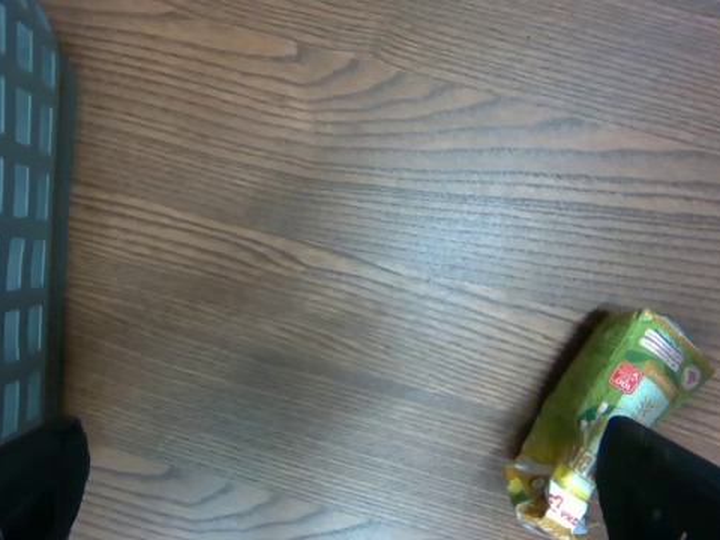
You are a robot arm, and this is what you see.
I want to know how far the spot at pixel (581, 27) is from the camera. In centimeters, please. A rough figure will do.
31 centimeters, roughly.

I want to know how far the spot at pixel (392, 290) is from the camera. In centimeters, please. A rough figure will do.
31 centimeters, roughly.

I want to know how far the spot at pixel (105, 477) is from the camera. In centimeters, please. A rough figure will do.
31 centimeters, roughly.

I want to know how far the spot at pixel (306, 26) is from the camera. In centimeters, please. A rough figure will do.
31 centimeters, roughly.

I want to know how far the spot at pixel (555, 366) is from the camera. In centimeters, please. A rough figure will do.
32 centimeters, roughly.

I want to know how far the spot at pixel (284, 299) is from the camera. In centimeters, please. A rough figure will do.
31 centimeters, roughly.

